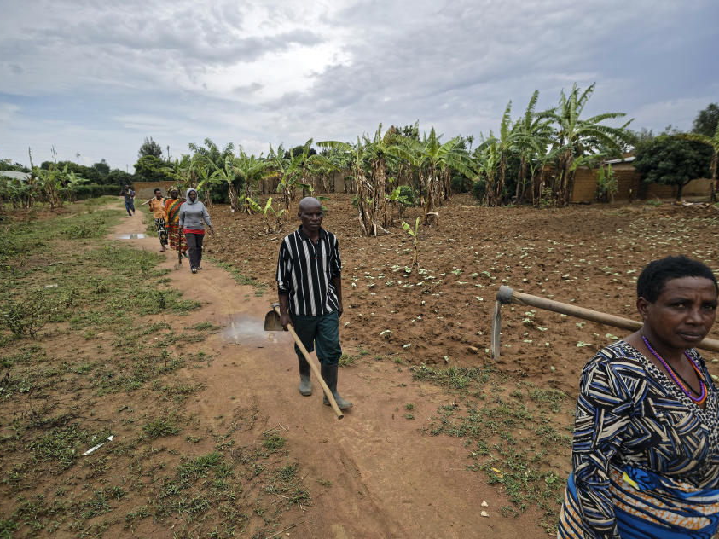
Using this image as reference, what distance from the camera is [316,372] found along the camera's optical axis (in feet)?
9.34

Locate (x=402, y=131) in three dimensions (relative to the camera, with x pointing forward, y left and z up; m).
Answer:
(32.41, -4.03, 12.88)

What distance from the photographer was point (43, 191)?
28.0 m

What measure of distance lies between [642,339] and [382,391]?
277 centimetres

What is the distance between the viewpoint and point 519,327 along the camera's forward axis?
15.6 ft

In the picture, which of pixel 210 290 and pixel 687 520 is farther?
pixel 210 290

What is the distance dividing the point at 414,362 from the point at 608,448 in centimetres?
312

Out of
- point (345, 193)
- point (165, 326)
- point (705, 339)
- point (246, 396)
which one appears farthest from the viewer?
point (345, 193)

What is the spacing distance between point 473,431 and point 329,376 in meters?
1.41

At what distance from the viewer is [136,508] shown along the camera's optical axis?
249 cm

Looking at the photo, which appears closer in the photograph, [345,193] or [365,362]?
[365,362]

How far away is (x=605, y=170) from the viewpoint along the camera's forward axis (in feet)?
54.6

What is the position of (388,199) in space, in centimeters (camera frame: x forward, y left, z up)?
(1165, -99, 233)

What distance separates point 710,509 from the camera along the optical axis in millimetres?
1252

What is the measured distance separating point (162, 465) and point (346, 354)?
2.26m

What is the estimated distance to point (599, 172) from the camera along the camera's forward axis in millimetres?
16512

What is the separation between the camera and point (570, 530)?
4.83 ft

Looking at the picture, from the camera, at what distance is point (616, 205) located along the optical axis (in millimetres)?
16210

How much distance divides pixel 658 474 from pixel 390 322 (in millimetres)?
4140

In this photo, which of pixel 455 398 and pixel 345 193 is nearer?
pixel 455 398

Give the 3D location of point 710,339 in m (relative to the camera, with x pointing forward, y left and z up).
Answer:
(1.56, -1.63, -0.33)

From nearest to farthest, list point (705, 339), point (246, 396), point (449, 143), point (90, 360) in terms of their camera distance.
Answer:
point (705, 339) → point (246, 396) → point (90, 360) → point (449, 143)

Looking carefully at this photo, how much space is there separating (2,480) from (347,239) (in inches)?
357
